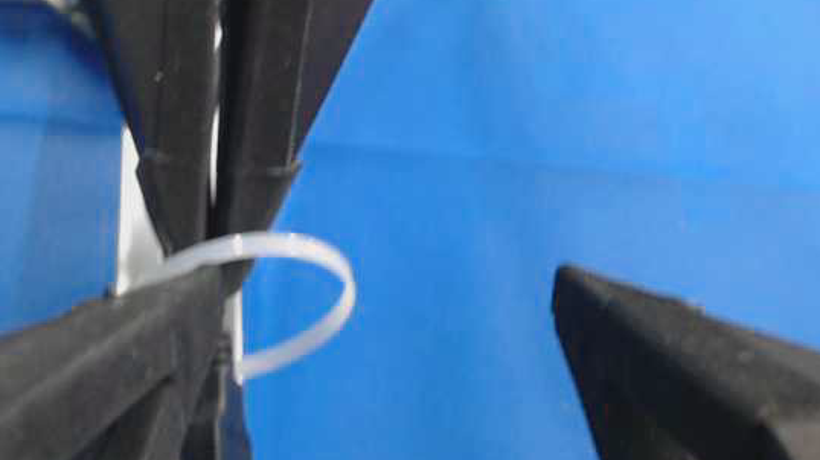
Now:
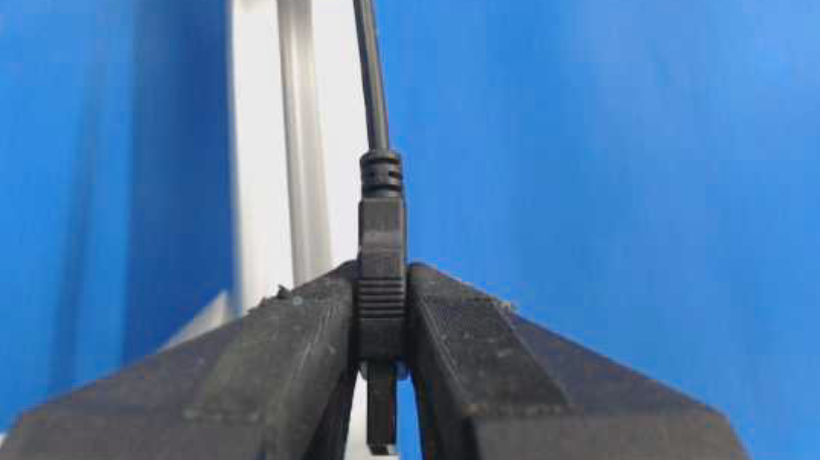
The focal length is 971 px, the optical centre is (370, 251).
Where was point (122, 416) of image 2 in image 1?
on the gripper
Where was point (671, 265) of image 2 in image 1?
out of view
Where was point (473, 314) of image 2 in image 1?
on the gripper
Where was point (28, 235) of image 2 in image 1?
out of view
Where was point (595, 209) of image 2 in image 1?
out of view
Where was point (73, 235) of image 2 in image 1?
out of view
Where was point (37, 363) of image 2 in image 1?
out of view
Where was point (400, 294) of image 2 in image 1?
moved
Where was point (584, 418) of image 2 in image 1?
on the gripper
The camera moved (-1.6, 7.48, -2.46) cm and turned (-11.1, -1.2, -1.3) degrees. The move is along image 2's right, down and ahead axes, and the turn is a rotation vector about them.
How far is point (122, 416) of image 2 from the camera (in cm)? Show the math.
Match in image 1: it moves with the camera, so can't triangulate
Depth by eye ≈ 7.4 cm
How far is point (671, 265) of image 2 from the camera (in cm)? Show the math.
Match in image 1: out of view, so can't triangulate
Depth by eye ≈ 25.1 cm
